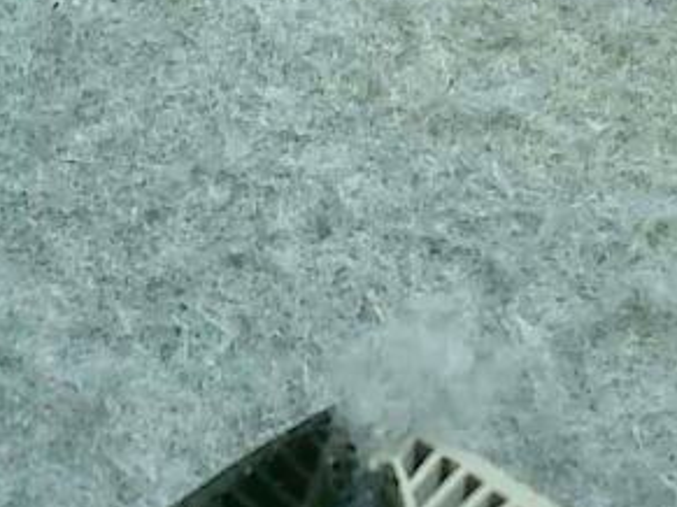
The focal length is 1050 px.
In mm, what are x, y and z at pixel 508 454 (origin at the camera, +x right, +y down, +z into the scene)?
(26, 31, 159)

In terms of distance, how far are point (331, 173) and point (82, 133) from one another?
0.141 ft

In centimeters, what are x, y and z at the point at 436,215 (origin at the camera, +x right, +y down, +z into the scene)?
(1.6, -0.6, 17.3)

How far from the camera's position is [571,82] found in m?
0.180

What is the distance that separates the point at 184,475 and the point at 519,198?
0.069m

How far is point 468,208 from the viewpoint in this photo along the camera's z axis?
17.3 cm

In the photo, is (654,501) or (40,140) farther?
(40,140)

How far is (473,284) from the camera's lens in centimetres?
16.8

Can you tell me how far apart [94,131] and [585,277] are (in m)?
0.086

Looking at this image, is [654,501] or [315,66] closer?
[654,501]

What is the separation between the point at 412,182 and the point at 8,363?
2.78 inches

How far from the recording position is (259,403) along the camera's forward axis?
0.540ft

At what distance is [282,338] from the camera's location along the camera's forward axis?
16.8 centimetres

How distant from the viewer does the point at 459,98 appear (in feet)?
0.591

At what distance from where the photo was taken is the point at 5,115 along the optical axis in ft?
0.608

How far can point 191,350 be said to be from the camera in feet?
0.552

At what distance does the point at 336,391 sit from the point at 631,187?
0.060 metres

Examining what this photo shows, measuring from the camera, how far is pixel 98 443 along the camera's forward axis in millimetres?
164

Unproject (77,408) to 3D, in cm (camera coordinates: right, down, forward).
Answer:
(-4.0, 2.4, 16.7)

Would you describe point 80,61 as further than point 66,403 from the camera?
Yes
